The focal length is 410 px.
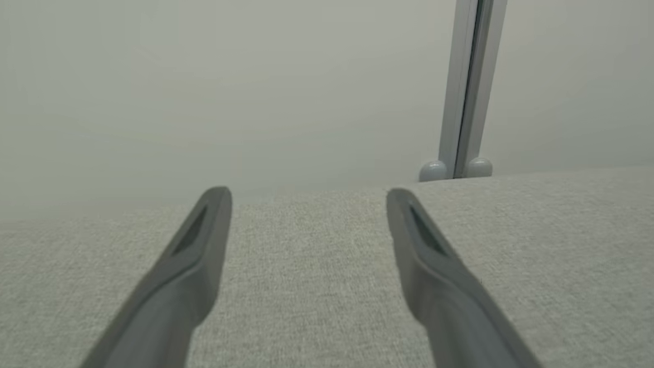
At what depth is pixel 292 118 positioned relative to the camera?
0.564 metres

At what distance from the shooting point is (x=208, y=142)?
1.858 ft

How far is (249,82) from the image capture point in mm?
533

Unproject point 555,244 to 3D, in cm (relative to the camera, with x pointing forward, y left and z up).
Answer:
(22.0, -12.3, -3.3)

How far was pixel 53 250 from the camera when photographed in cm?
24.1

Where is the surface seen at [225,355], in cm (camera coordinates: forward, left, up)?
(16.1, 4.1, -6.8)

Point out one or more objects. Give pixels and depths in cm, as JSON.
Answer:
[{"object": "upright metal post", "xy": [479, 52], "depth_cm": 56.2}]

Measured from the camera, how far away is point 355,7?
1.654 ft

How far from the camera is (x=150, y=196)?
0.592 metres

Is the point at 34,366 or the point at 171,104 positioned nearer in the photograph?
the point at 34,366

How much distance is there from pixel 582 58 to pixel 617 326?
1.738 ft

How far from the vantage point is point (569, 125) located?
2.041 ft

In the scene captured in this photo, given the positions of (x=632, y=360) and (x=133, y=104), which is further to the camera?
(x=133, y=104)

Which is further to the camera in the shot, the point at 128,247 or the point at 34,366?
the point at 128,247

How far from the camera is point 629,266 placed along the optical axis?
0.655 ft

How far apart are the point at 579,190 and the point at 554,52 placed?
365 mm

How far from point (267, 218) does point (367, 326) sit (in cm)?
11.4

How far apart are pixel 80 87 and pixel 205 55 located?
166 mm
